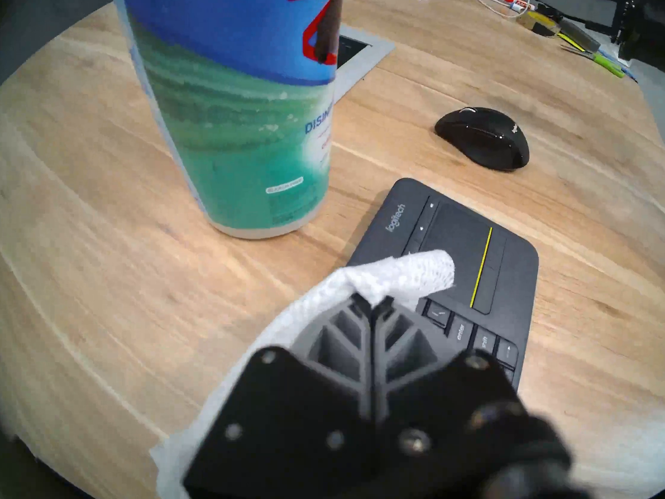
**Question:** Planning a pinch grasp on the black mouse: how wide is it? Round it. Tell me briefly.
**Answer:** Maybe 2in.

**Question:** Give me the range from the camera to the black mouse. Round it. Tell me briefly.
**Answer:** About 11in.

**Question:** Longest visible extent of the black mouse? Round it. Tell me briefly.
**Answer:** around 4in

